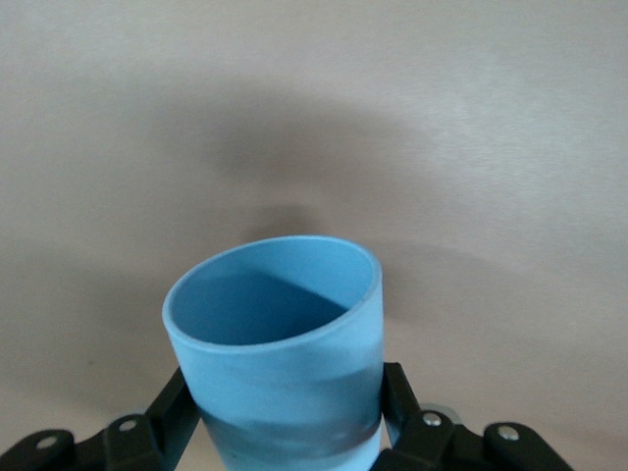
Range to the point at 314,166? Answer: 8.3 inches
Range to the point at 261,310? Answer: 6.4 inches
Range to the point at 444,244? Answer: 8.2 inches
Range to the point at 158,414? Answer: 4.6 inches
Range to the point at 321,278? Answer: 6.3 inches
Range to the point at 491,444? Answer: 3.8 inches
